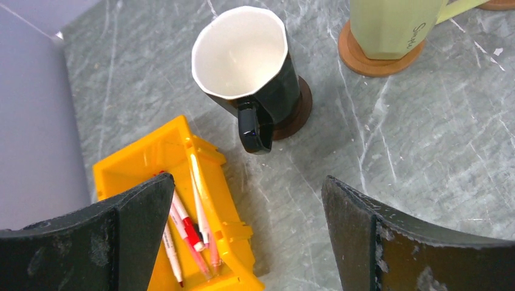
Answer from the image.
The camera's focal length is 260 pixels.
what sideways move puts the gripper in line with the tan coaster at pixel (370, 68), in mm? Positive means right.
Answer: 130
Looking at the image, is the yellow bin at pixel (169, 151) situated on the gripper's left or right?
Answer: left
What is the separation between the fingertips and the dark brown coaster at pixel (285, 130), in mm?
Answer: 157
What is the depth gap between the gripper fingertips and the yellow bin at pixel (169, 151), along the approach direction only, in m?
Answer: 0.102
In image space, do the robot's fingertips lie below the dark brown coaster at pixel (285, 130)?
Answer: yes
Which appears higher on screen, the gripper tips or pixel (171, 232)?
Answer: the gripper tips
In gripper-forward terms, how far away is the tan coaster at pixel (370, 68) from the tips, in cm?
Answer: 16.9
